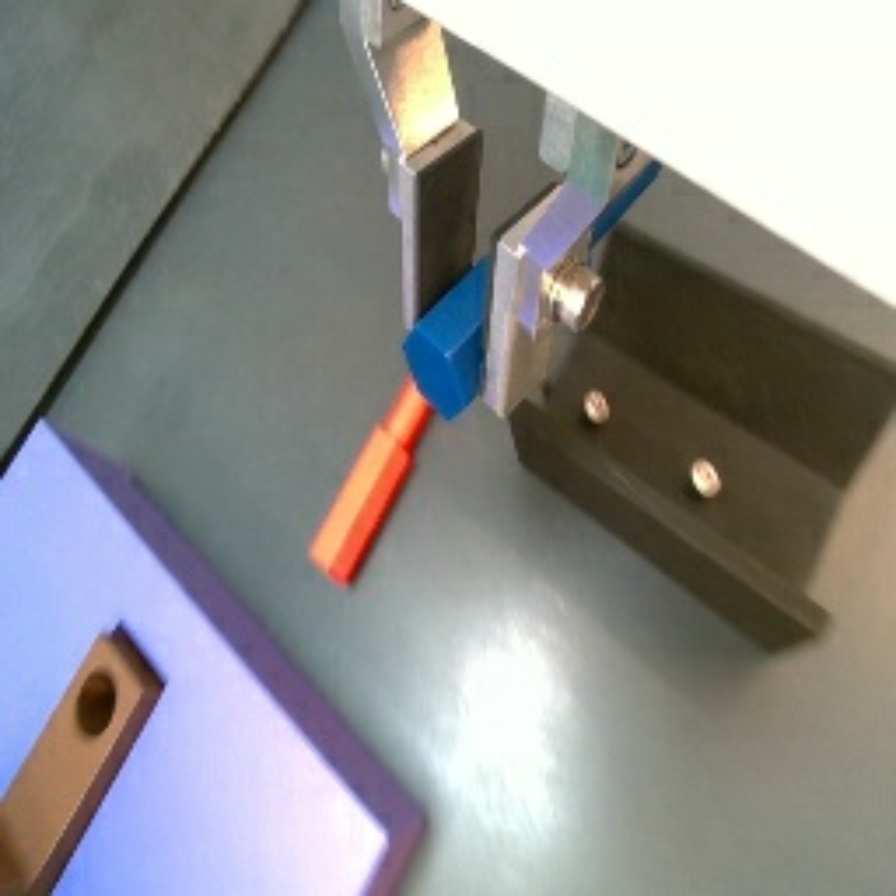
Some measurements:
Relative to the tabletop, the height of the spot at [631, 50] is 7.6 in.
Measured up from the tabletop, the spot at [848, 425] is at 0.9 in.
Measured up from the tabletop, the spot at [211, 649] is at 2.1 in.
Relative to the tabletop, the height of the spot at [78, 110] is 2.1 in.
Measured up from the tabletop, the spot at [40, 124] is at 2.4 in.
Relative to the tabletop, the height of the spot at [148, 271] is 0.0 in.
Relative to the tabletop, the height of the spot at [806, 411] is 0.8 in.
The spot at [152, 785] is 2.1 in above the tabletop.
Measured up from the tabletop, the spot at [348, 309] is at 0.0 in.
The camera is 9.7 in above the tabletop.
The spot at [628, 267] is 1.2 in above the tabletop.
